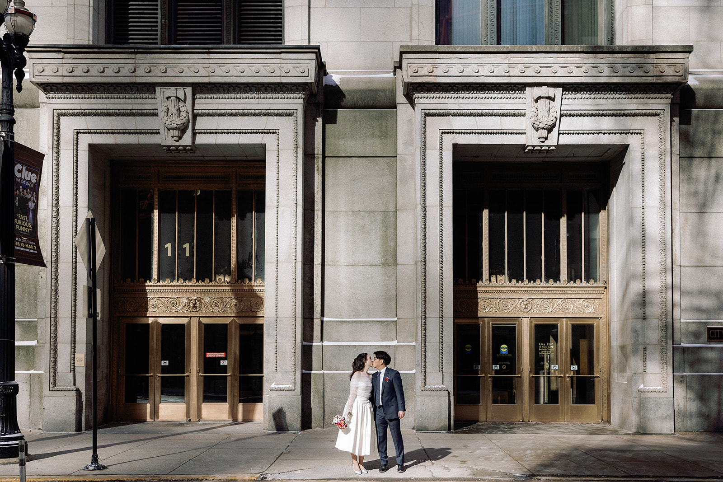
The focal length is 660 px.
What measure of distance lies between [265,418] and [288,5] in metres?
9.38

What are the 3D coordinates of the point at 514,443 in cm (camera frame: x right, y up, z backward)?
(290, -384, -1250)

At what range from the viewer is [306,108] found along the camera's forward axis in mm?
14984

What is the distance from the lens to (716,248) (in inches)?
579

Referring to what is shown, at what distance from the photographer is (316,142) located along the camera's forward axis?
1497 centimetres

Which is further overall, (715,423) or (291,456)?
(715,423)

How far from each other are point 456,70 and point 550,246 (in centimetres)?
487

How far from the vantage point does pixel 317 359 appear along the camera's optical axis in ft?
47.6

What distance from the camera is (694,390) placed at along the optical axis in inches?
564

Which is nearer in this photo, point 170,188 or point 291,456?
point 291,456

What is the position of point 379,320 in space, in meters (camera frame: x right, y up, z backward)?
(0.40, -1.78, -14.66)

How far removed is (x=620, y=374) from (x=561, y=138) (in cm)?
545

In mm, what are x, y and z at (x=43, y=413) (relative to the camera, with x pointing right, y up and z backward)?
(-6882, -3722, -14234)

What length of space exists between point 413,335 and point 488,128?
4.87m

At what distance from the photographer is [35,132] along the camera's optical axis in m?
15.1

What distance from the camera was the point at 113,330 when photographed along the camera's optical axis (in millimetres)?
15523

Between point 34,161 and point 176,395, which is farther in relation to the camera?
point 176,395

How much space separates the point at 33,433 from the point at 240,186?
6996 millimetres

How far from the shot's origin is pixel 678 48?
46.6 feet

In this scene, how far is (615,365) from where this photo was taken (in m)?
15.1

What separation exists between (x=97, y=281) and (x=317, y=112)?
248 inches
